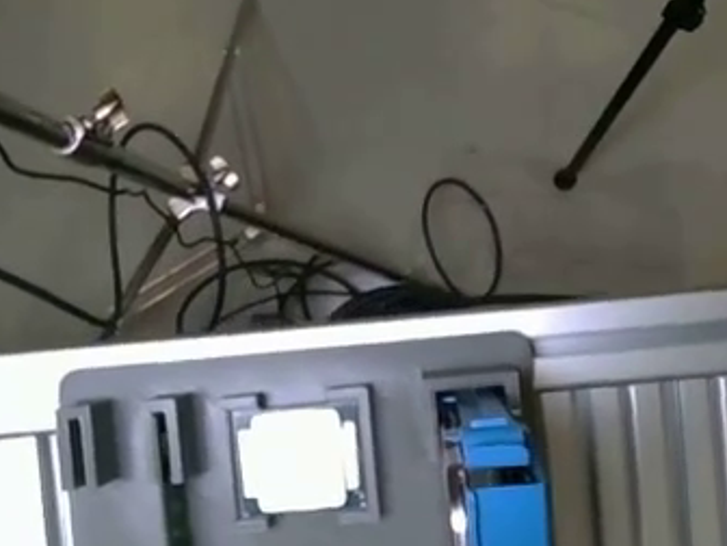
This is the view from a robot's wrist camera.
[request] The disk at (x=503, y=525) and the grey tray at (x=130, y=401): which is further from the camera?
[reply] the grey tray
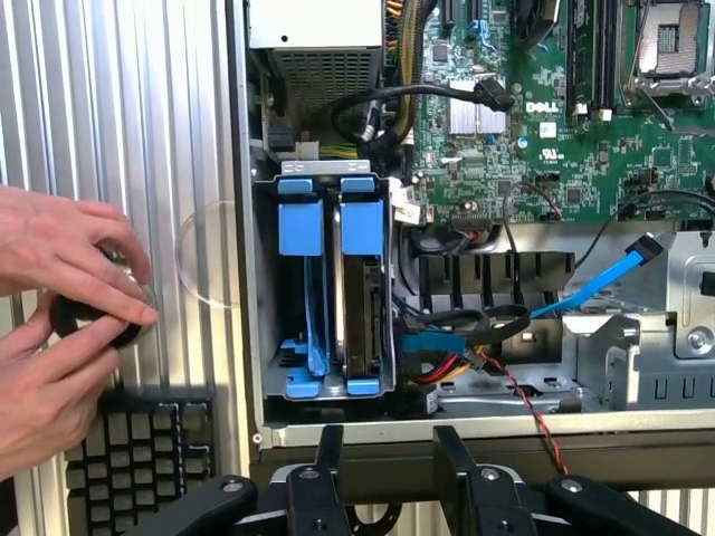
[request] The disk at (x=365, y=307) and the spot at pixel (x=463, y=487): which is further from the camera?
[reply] the disk at (x=365, y=307)
